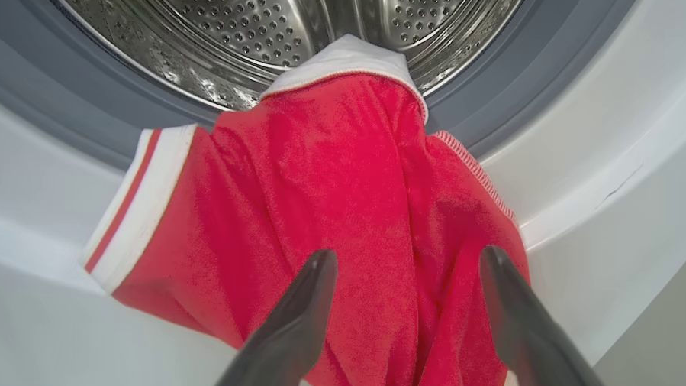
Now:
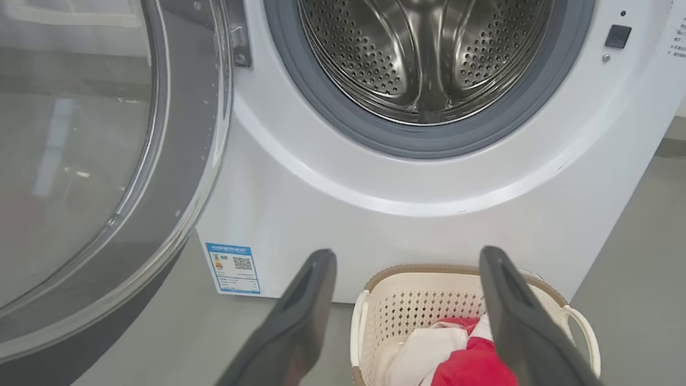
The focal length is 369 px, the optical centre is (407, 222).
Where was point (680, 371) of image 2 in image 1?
out of view
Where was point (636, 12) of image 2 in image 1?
out of view
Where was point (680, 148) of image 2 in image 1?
hidden
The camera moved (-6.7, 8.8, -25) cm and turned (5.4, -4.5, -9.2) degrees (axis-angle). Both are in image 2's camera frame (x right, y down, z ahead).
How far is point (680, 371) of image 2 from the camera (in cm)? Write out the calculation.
Same point in image 1: out of view, so can't triangulate
Depth by eye ≈ 68.0 cm
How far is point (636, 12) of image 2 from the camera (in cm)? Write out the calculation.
Same point in image 1: out of view, so can't triangulate
Depth by eye ≈ 37.6 cm
